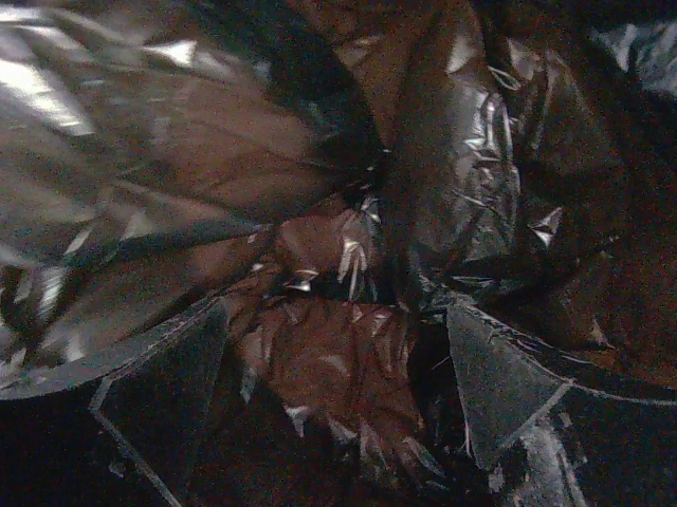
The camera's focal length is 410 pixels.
What depth does the camera see the surface at x=658, y=288 at (centimetres)? about 14.8 cm
From the camera's point of view, is the surface at x=352, y=372 more than 10 cm away? yes
Which is nearer in depth, the surface at x=94, y=299 or the surface at x=388, y=470? the surface at x=94, y=299
Which is further off, the surface at x=585, y=443 or the surface at x=510, y=454? the surface at x=510, y=454
How far does the surface at x=352, y=372 sit from the surface at x=658, y=288 (centimetres)? about 14.9 cm
Compute the depth of the surface at x=340, y=409 in camera coordinates. (in centimetres) about 22.0 cm
